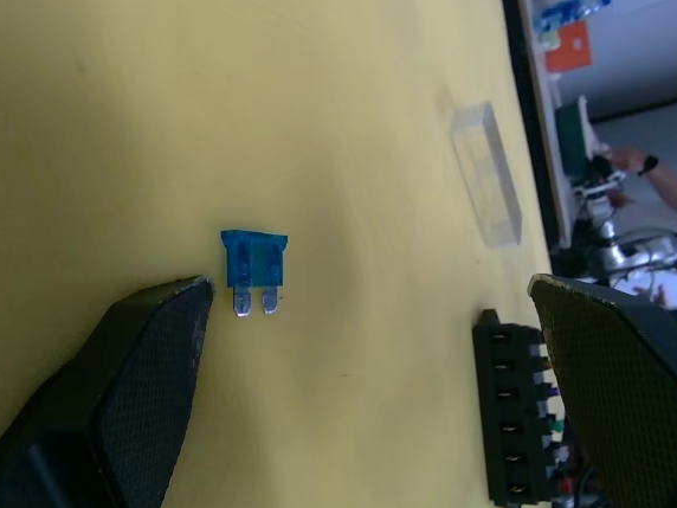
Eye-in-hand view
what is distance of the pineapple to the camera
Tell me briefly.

The camera can't see the pineapple from here.

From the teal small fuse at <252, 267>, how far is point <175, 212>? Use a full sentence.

The direct distance between the teal small fuse at <252, 267> and point <175, 212> works out to 0.8 inches.

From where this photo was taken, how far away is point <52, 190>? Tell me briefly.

The distance between the lens and point <52, 190> is 2.9 inches.

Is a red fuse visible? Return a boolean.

False

